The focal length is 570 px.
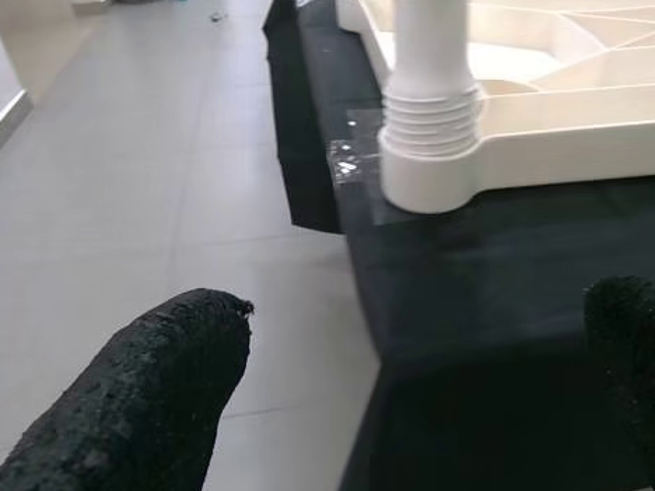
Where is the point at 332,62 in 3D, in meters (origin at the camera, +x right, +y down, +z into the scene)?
(0.005, -0.155, 0.484)

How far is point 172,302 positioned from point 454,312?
0.164 meters

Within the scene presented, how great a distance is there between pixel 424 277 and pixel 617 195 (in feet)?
0.397

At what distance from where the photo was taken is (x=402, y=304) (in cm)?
24.1

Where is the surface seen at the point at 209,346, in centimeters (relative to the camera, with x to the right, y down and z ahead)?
(-1.8, 1.5, 8.8)

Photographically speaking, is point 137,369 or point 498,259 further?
point 498,259

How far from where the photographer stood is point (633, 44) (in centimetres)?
41.1

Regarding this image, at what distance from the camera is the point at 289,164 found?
100.0 cm

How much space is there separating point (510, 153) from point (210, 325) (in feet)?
0.741

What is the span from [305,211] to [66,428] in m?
0.972

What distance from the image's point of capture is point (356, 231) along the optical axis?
0.940ft

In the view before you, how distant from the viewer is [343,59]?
486 mm

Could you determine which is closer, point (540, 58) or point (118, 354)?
point (118, 354)

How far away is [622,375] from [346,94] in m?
0.365

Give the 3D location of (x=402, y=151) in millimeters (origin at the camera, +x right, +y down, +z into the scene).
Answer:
(37, -46, 280)

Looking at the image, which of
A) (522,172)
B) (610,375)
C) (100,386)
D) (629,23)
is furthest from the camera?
(629,23)

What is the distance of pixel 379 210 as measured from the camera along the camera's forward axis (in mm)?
299

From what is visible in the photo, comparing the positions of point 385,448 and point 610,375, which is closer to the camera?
point 610,375

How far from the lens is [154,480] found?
0.068 meters

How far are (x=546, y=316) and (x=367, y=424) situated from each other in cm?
8.5

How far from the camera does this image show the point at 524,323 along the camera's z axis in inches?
8.79

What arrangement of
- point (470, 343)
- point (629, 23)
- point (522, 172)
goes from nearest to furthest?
1. point (470, 343)
2. point (522, 172)
3. point (629, 23)

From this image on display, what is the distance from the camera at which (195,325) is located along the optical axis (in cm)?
8.6
